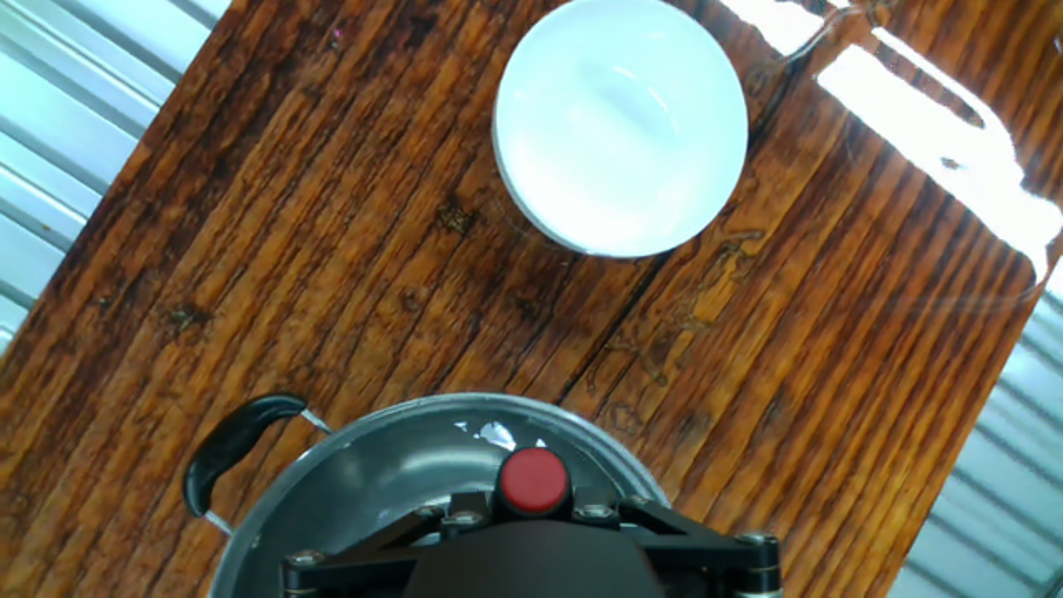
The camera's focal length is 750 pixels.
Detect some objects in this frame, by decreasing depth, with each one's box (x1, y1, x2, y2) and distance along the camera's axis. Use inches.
1. white bowl: [493, 0, 747, 257]; 19.8 in
2. metal pot: [184, 394, 668, 596]; 18.2 in

